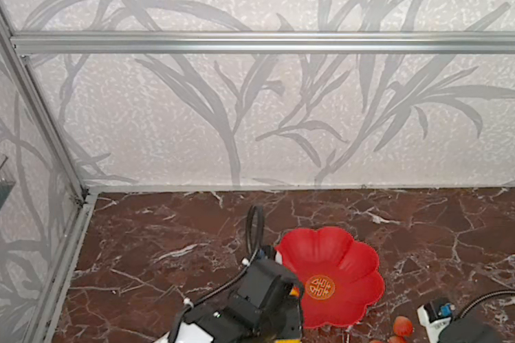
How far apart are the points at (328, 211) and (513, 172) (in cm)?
48.2
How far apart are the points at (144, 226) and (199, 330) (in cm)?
63.5
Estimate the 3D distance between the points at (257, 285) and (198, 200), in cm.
61.5
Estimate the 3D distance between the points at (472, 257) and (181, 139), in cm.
71.0
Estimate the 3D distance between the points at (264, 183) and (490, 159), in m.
0.555
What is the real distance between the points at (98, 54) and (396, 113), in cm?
63.2
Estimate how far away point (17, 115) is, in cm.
102.5
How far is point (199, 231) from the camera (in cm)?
116.3
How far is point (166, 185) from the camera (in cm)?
126.5
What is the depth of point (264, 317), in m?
0.660
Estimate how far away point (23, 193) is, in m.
1.054
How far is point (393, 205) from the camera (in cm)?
121.7
